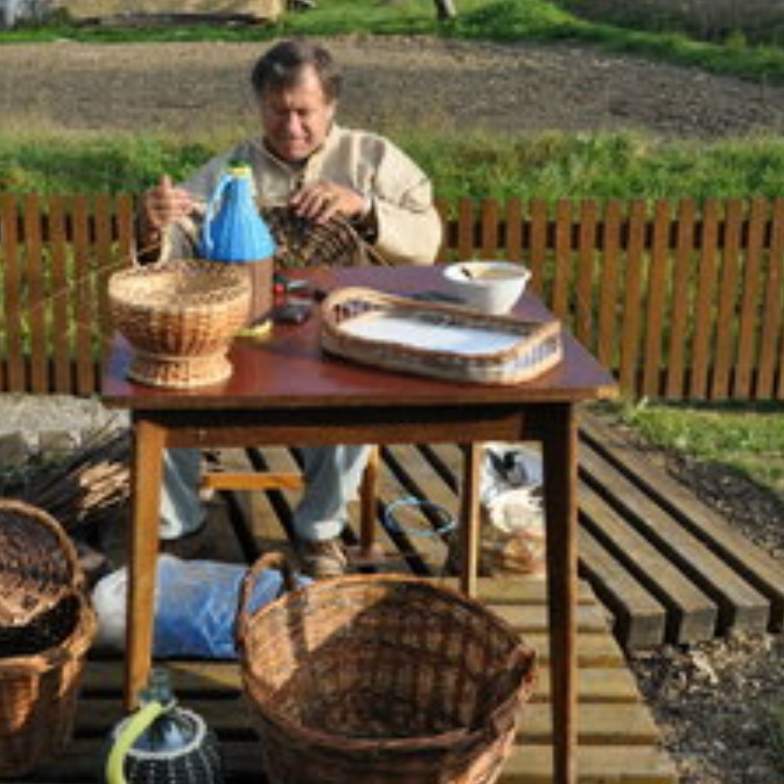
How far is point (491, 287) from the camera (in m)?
2.973
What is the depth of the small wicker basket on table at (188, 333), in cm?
257.0
